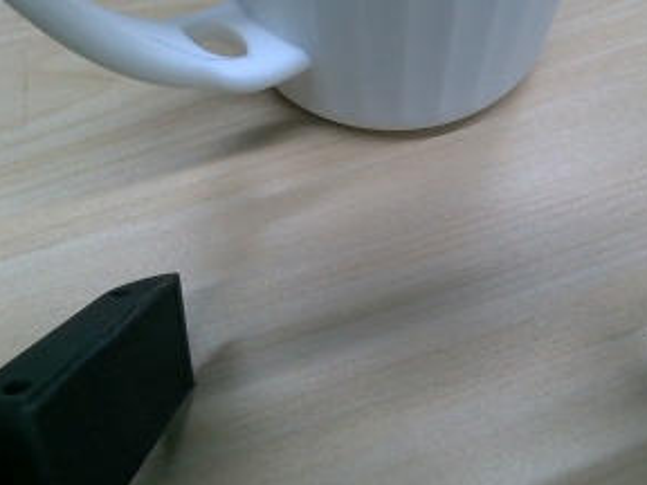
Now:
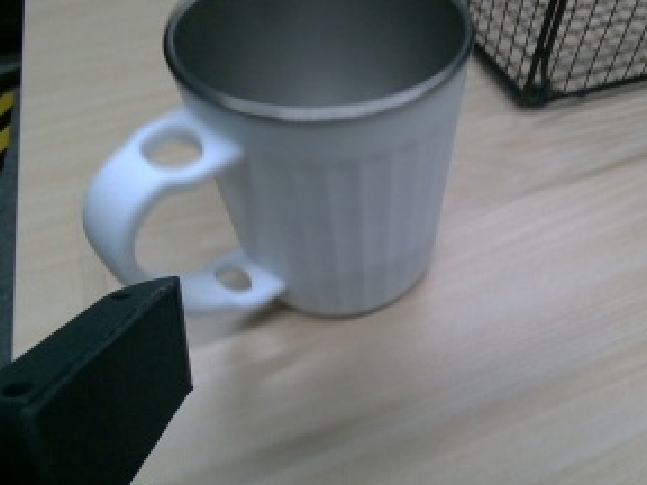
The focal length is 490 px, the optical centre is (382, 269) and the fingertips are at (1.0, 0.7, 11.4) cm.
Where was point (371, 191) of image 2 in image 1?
out of view
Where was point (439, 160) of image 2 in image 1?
out of view
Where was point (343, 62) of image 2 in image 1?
out of view
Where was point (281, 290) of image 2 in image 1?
[301, 67]
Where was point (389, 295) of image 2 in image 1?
[477, 104]
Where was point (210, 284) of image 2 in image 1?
[173, 38]
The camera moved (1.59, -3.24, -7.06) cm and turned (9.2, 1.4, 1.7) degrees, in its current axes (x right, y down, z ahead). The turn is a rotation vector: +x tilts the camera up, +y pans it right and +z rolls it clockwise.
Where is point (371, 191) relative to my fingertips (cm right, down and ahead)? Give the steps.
Match in image 1: out of view, so can't triangulate
Depth by eye ≈ 13.8 cm
Right of the camera = (x - centre x) × depth / focal length = (371 - 382) × 13.8 / 490 = -0.3 cm
Down from the camera = (y - centre y) × depth / focal length = (191 - 269) × 13.8 / 490 = -2.2 cm
From the fingertips = (right, down, depth) - fingertips = (-0.3, -2.2, 13.8) - (1.0, 0.7, 11.4) = (-1.3, -2.9, 2.4) cm
Between the fingers? no
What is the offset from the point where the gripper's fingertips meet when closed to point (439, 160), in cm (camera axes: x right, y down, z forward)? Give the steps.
Match in image 1: out of view, so can't triangulate
Depth by eye ≈ 14.8 cm
Right of the camera = (x - centre x) × depth / focal length = (439 - 382) × 14.8 / 490 = 1.7 cm
Down from the camera = (y - centre y) × depth / focal length = (160 - 269) × 14.8 / 490 = -3.3 cm
From the fingertips = (right, down, depth) - fingertips = (1.7, -3.3, 14.8) - (1.0, 0.7, 11.4) = (0.7, -4.0, 3.4) cm
Between the fingers? no
